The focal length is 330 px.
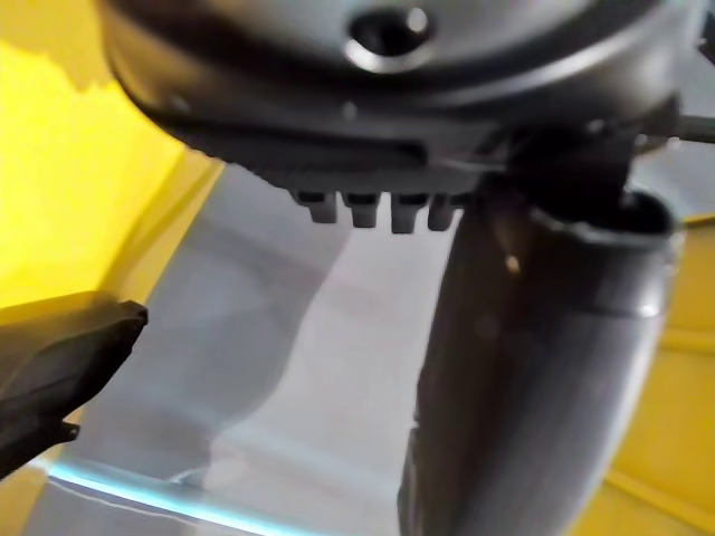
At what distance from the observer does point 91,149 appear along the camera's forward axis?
0.803 ft

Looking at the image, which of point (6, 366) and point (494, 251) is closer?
point (494, 251)

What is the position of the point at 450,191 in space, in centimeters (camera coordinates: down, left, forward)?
(-1.9, -1.5, 6.6)

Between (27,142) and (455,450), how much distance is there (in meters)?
0.271

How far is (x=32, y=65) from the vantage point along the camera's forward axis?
16.5cm

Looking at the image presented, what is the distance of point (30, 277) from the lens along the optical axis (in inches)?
9.65

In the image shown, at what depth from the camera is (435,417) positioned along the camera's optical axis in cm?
6.8

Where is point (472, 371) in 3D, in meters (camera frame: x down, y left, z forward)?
(0.014, -0.016, 0.056)

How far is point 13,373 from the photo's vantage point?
0.712ft

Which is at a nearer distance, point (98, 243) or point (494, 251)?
point (494, 251)

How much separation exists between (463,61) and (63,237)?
340 millimetres

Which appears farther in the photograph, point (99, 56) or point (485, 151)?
point (99, 56)

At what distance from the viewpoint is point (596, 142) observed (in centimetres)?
4.7

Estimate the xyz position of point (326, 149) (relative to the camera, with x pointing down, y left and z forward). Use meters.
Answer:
(-0.022, 0.007, 0.052)

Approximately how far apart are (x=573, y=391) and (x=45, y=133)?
0.291 m

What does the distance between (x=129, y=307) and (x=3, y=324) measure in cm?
16.2

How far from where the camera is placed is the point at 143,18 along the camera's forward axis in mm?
42

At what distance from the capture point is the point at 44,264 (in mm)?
254

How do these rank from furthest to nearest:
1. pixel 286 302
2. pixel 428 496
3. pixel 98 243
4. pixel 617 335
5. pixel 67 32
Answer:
1. pixel 286 302
2. pixel 98 243
3. pixel 67 32
4. pixel 428 496
5. pixel 617 335

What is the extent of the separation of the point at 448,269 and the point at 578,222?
0.074 ft

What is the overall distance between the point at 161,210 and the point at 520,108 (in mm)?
492

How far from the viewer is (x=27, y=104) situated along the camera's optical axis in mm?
173

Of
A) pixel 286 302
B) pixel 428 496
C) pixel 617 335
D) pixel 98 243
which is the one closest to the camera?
pixel 617 335
